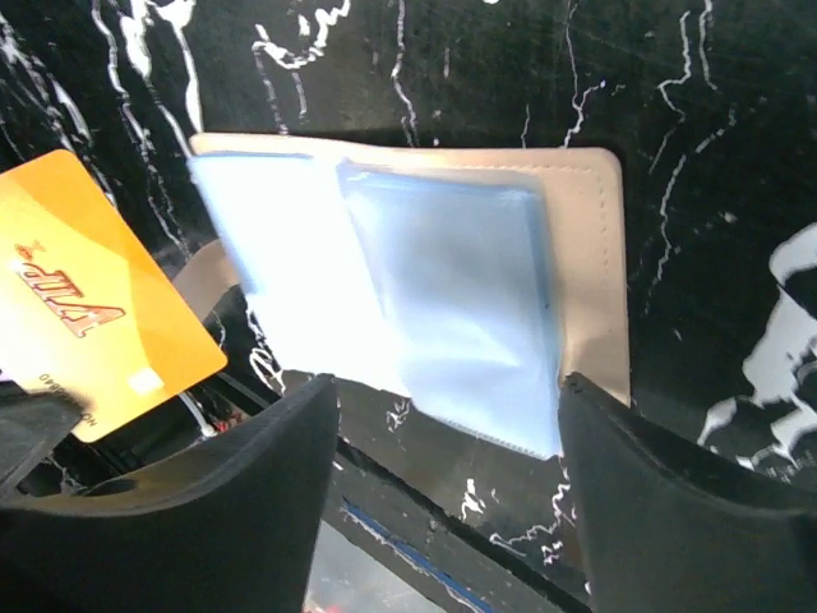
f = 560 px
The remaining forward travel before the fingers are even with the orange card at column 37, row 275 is 3.1 cm.
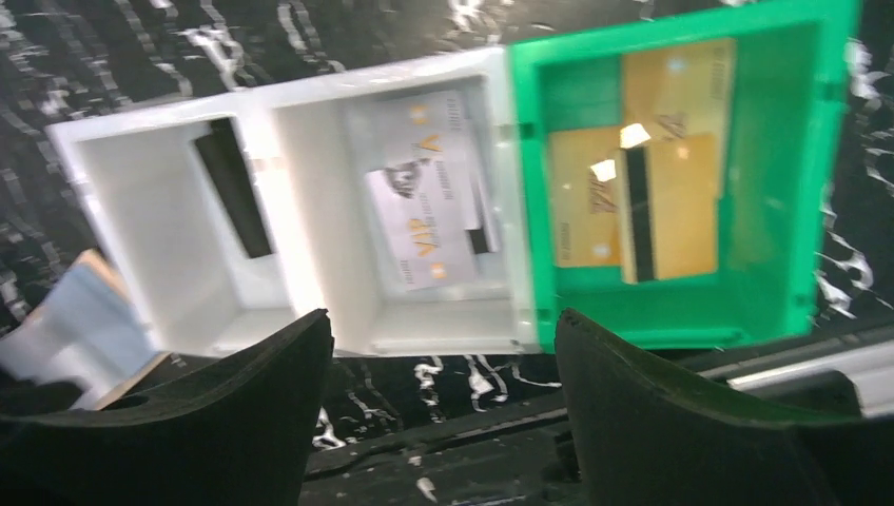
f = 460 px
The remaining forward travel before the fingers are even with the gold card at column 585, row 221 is 11.4 cm.
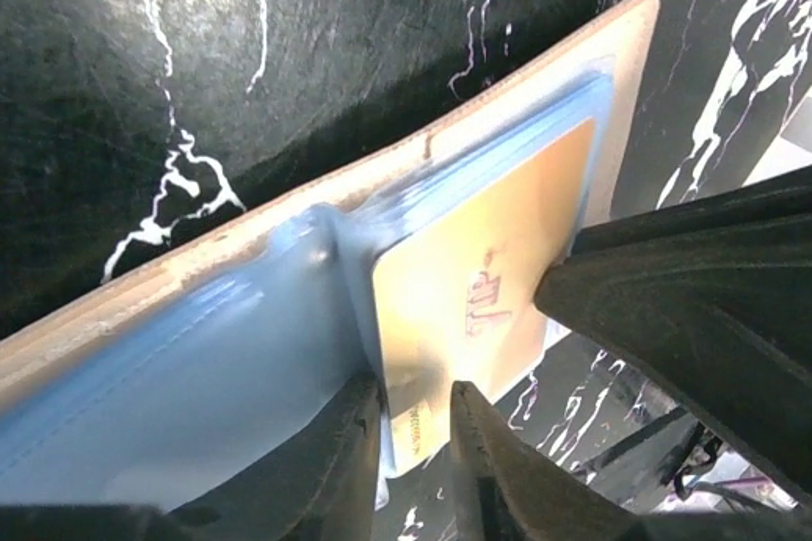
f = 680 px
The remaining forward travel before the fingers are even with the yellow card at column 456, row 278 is 0.7 cm.
